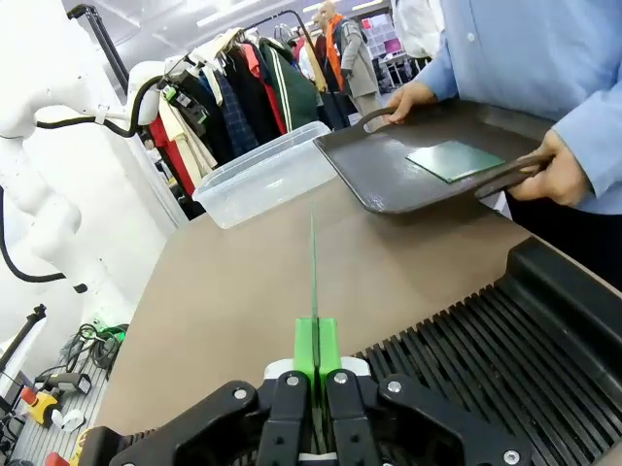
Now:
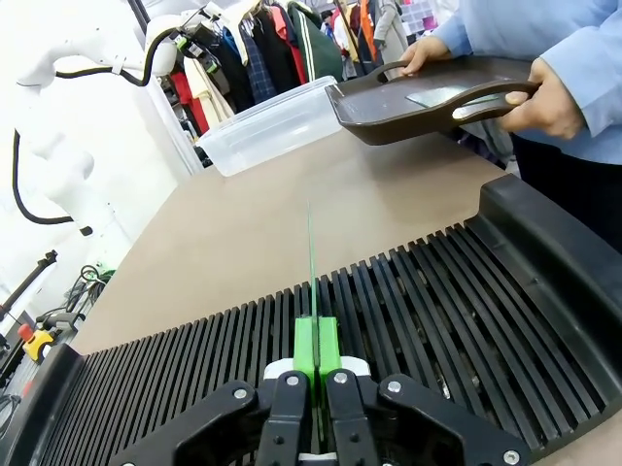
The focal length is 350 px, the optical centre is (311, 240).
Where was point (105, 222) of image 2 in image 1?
[99, 279]
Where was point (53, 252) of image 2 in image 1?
[42, 306]
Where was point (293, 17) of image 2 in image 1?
[266, 55]
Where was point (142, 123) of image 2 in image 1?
[119, 169]
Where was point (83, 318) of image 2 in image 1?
[87, 379]
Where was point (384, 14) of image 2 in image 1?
[350, 43]
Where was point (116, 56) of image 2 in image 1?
[99, 105]
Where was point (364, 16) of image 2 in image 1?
[331, 47]
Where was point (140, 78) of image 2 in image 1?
[125, 128]
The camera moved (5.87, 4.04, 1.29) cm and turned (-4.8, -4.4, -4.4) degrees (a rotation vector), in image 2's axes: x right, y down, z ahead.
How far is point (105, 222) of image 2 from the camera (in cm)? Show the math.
In image 1: (99, 279)
Lens distortion: too large to triangulate
Depth ≈ 85.3 cm
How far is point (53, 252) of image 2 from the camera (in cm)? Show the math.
In image 1: (42, 306)
Lens distortion: too large to triangulate
Depth ≈ 114.3 cm
